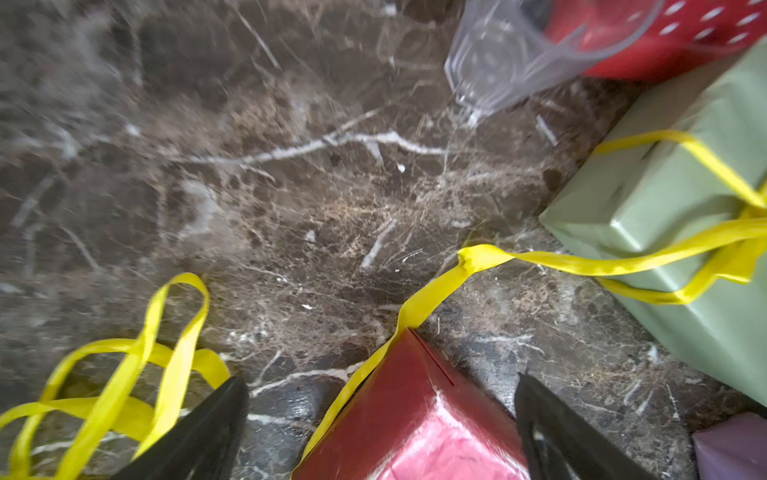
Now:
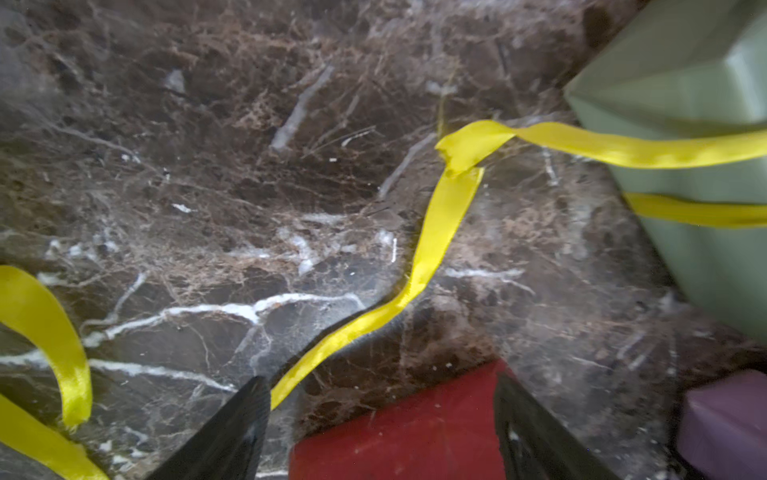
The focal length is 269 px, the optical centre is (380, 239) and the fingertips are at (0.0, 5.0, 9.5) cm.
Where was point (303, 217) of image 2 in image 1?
[379, 307]
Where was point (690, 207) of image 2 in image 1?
[632, 290]
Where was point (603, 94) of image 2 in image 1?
[560, 225]
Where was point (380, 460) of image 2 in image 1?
out of view
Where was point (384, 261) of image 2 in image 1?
[432, 334]
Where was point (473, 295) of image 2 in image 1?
[497, 355]
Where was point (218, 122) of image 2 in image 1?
[331, 255]
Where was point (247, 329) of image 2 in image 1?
[341, 387]
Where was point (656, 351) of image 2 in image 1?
[656, 397]
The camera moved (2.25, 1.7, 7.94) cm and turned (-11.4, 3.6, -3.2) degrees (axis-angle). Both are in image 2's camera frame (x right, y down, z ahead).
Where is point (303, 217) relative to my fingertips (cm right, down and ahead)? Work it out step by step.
In image 1: (379, 307)
Lens distortion: small
With the camera's turn undone = (379, 307) rotated by (11.4, -3.6, 3.2) degrees = (360, 252)
Parallax in x = 360 − 303 = 57 px
Pixels from centre = 360 − 380 = -20 px
Depth = (focal length × move right − pixels from centre × move ahead) / parallax = (269 × 2.25 − (-20) × 7.94) / 57 = (605.25 − (-158.8)) / 57 = 764.05 / 57 = 13.4 cm
Right of the camera = (x − centre x) × depth / focal length = (303 − 380) × 13.4 / 269 = -3.8 cm
Down from the camera = (y − centre y) × depth / focal length = (217 − 239) × 13.4 / 269 = -1.1 cm
From the fingertips = (right, down, depth) − fingertips = (-3.8, -1.1, 13.4) − (0.0, 5.0, 9.5) = (-3.8, -6.1, 3.9) cm
Would the fingertips close on that exact spot? no
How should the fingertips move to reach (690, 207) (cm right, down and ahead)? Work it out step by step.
In image 1: (632, 290)
Lens distortion: small
With the camera's turn undone = (632, 290) rotated by (11.4, -3.6, 3.2) degrees = (596, 247)
Parallax in x = 596 − 690 = -94 px
Pixels from centre = 596 − 380 = 216 px
Depth = (focal length × move right − pixels from centre × move ahead) / parallax = (269 × 2.25 − 216 × 7.94) / (-94) = (605.25 − 1715.04) / (-94) = -1109.79 / (-94) = 11.8 cm
Right of the camera = (x − centre x) × depth / focal length = (690 − 380) × 11.8 / 269 = 13.6 cm
Down from the camera = (y − centre y) × depth / focal length = (207 − 239) × 11.8 / 269 = -1.4 cm
From the fingertips = (right, down, depth) − fingertips = (13.6, -1.4, 11.8) − (0.0, 5.0, 9.5) = (13.6, -6.4, 2.3) cm
Would the fingertips close on that exact spot? no
